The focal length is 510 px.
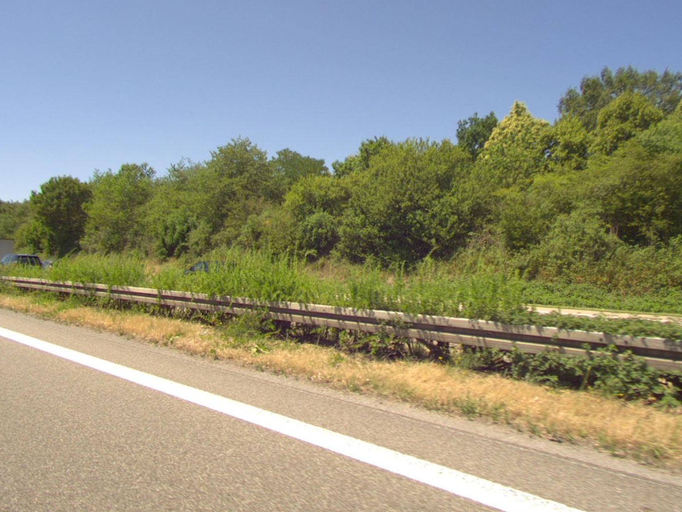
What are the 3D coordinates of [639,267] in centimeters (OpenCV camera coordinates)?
(1403, 54, 2422)

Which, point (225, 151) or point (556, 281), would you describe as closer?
point (556, 281)

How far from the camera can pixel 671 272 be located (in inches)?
928

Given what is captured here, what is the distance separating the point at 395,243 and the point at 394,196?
3.04m

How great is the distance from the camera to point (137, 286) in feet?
37.6

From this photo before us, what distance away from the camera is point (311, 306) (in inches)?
303

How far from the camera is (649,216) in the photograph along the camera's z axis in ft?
83.5

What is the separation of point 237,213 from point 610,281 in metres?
32.4

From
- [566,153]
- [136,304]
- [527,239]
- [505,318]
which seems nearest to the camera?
[505,318]

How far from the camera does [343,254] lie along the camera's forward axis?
38.2 metres

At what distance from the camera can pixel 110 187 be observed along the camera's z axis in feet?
212

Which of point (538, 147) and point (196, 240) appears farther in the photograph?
point (196, 240)

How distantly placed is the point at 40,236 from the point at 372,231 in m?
62.4

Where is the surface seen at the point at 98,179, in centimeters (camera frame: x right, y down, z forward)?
(-3070, -939, 6325)

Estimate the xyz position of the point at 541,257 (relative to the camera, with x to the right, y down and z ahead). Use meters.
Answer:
(11.00, 0.08, 28.13)

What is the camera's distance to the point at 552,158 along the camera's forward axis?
3811 centimetres

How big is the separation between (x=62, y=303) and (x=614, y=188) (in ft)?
82.4

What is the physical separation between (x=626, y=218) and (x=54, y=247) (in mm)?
75899

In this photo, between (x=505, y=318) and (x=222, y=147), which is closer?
(x=505, y=318)

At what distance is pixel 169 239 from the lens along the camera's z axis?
5162 centimetres

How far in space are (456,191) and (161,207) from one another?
37078 mm

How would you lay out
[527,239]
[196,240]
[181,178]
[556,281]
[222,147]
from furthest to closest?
[181,178], [222,147], [196,240], [527,239], [556,281]

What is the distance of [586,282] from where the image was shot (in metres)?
25.5
